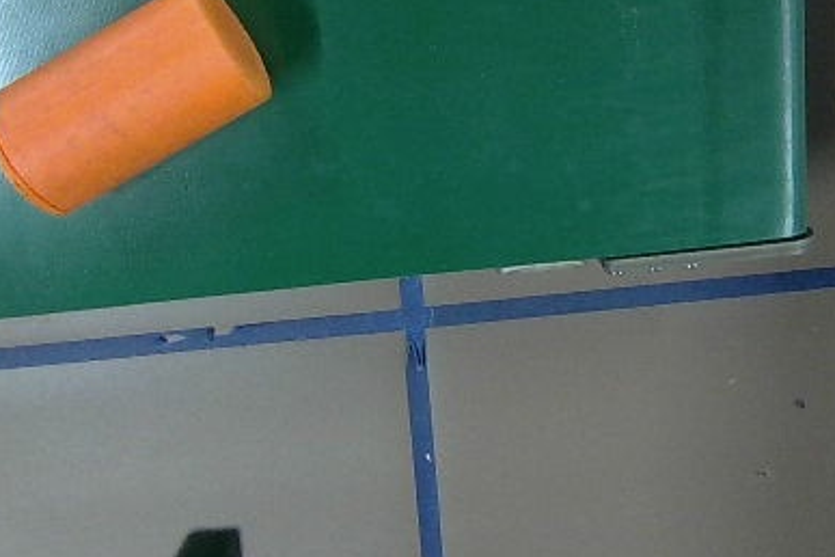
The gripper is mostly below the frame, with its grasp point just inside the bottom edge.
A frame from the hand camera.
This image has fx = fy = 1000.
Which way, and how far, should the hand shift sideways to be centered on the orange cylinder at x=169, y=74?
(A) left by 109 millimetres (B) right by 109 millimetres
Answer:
(A)
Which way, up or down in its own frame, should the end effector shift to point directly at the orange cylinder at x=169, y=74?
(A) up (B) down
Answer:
(A)
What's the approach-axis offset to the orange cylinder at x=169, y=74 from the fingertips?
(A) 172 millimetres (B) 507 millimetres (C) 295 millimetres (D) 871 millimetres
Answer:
(A)
